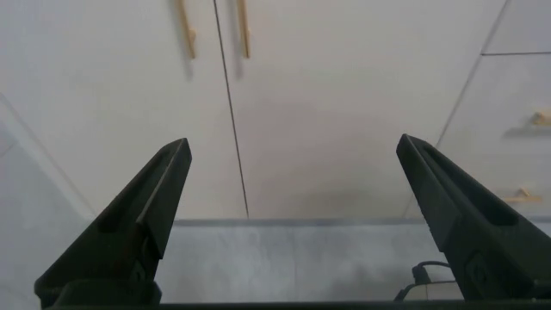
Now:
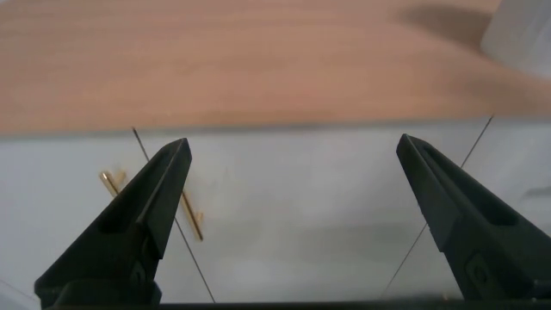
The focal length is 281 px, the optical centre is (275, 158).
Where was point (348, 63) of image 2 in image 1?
out of view
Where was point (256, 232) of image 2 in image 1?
[303, 62]
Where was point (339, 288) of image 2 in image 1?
[372, 179]
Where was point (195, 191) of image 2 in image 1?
out of view
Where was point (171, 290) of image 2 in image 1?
[201, 170]
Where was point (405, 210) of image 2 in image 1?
[460, 34]
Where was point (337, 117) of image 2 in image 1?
out of view
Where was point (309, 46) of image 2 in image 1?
out of view
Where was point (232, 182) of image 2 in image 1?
out of view
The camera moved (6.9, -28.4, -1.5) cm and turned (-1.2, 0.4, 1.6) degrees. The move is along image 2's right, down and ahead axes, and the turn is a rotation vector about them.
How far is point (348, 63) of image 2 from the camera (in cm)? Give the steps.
In image 1: out of view, so can't triangulate
Depth ≈ 34.9 cm
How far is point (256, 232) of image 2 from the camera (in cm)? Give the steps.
In image 1: (303, 62)
Lens distortion: small
With the camera's turn undone = (303, 62) rotated by (1.2, -0.4, -1.6) degrees = (298, 55)
Shift in y = 55 - 232 = -177 px
Pixels from centre = 55 - 158 = -103 px
Depth = (focal length * move down - pixels from centre * move ahead) / shift = (281 * (-28.4) - (-103) * (-1.5)) / (-177) = (-7980.4 - 154.5) / (-177) = -8134.9 / (-177) = 46.0 cm
